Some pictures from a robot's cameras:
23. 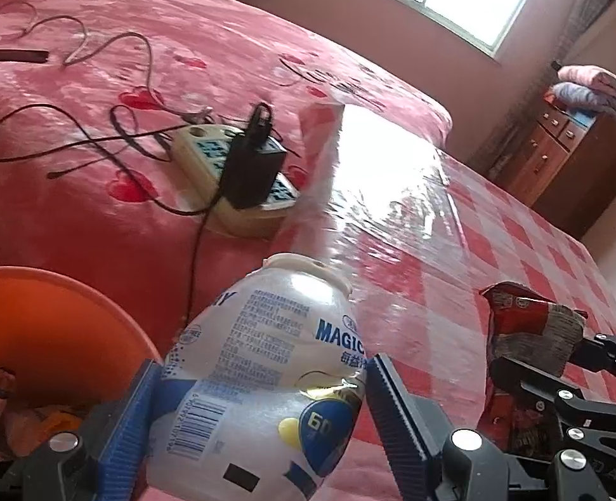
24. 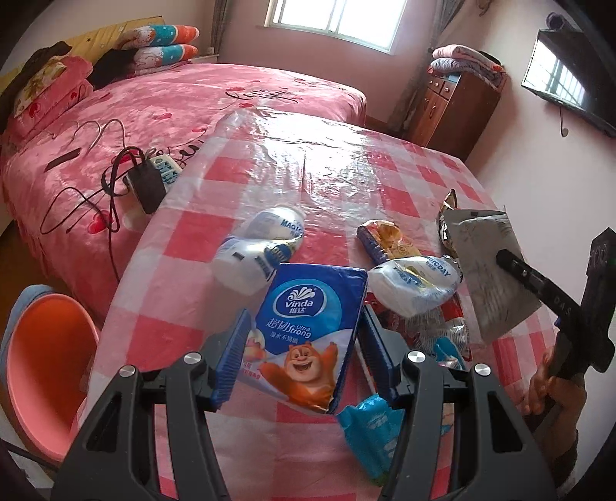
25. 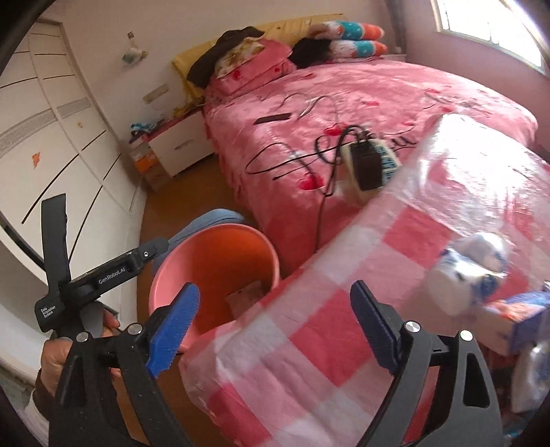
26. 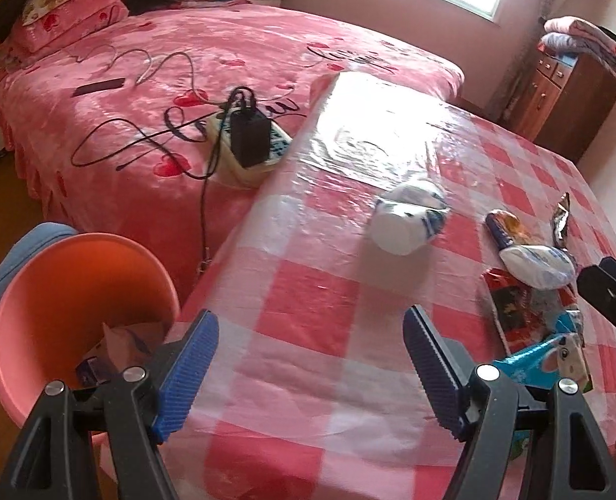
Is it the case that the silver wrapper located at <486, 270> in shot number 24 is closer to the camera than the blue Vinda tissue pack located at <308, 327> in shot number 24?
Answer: no
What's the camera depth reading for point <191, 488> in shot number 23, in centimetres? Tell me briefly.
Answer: Roughly 7.8cm.
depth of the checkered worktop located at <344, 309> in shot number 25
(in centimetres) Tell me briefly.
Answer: About 14.5cm from the camera.
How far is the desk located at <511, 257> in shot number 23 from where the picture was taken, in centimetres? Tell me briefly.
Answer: I'd estimate 41.5cm.
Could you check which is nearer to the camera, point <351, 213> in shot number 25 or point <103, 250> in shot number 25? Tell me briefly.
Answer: Looks like point <351, 213> in shot number 25.
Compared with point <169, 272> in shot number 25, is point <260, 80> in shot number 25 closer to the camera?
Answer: no
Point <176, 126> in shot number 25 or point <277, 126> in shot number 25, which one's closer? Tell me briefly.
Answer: Should be point <277, 126> in shot number 25.
